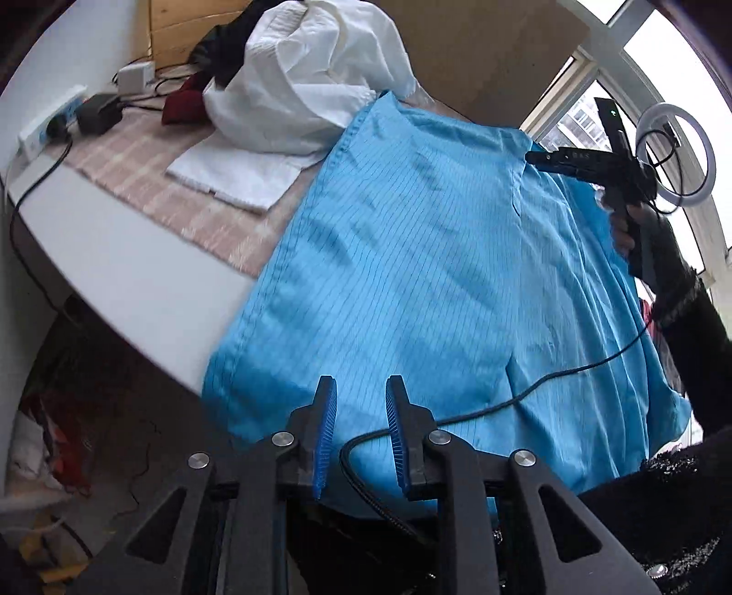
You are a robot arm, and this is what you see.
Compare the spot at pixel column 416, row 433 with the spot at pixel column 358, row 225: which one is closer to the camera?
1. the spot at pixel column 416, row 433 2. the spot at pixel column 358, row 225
1

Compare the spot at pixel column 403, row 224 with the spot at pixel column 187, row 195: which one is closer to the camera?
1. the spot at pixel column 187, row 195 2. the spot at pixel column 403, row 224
1

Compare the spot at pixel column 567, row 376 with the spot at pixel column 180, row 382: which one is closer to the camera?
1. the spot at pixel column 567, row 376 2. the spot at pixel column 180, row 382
2

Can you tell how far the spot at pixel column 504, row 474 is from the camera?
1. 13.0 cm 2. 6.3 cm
2

